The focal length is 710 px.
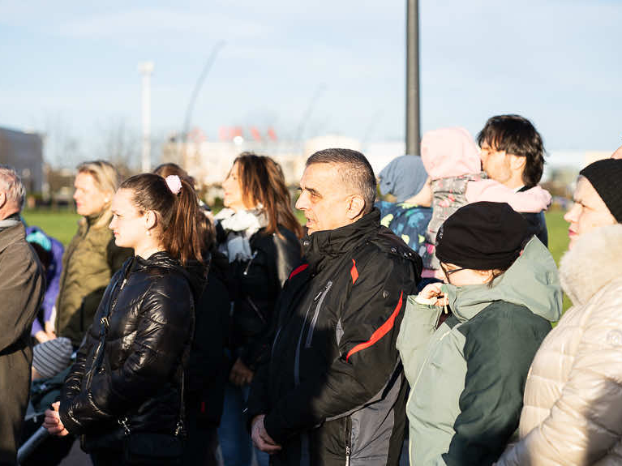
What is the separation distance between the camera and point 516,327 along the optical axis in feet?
7.83

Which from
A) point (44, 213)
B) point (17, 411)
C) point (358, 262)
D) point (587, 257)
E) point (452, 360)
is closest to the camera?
point (587, 257)

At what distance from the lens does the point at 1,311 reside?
147 inches

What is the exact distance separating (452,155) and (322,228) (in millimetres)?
1139

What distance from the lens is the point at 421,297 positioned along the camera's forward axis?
2.88 m

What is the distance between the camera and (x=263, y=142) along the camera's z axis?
50920 millimetres

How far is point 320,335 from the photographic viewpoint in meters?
3.14

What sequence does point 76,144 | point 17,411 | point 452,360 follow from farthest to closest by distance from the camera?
point 76,144 > point 17,411 > point 452,360

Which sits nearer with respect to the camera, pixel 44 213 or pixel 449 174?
pixel 449 174

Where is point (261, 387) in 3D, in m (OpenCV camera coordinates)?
(-0.24, 0.76, 3.48)

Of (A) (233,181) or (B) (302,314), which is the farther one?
(A) (233,181)

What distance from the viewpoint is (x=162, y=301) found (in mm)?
3389

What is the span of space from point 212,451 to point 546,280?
8.18 feet

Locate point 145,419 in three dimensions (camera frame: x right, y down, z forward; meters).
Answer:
(-0.80, 0.90, 3.41)

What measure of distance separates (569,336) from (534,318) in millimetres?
323

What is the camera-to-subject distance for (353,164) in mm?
3398

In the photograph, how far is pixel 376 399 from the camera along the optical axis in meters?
3.10

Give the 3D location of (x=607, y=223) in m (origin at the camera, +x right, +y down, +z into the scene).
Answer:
(0.99, -0.03, 2.38)

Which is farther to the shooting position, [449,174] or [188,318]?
[449,174]

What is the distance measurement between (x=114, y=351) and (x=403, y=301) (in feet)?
4.59

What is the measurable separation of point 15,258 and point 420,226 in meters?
2.35

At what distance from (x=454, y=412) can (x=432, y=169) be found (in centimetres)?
195

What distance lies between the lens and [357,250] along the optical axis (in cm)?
326
